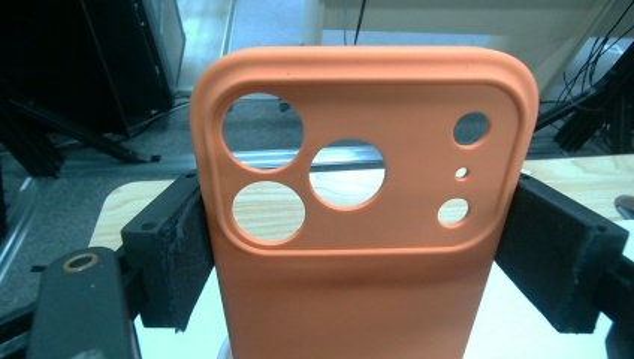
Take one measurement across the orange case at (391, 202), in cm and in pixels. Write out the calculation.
Real size: about 7.5 cm
Edge pixels: (205, 202), (509, 202)
Size in the image = 509 - 205 = 304 px
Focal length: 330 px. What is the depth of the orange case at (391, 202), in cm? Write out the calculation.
Distance = focal length * real size / size in the image = 330 * 7.5 / 304 = 8.1 cm
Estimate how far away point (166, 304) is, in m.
0.07
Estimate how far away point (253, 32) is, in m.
2.00
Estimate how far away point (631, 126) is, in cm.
117.5
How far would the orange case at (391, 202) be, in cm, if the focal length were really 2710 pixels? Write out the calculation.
Distance = focal length * real size / size in the image = 2710 * 7.5 / 304 = 66.9 cm
